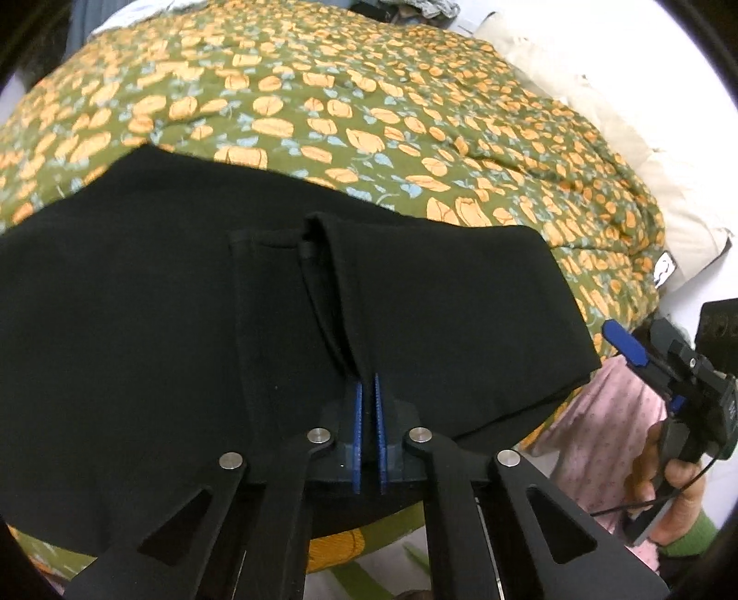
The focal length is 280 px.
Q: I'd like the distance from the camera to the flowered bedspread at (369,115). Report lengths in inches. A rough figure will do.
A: 13 inches, roughly.
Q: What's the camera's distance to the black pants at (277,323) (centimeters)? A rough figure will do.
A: About 13 centimeters.
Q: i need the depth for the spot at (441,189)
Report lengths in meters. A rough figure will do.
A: The spot at (441,189) sits about 0.28 meters away.
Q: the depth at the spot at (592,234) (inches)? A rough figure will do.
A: That's 17 inches.
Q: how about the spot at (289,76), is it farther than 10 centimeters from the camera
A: yes
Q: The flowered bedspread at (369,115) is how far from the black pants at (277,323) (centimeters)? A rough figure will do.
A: 32 centimeters or so.
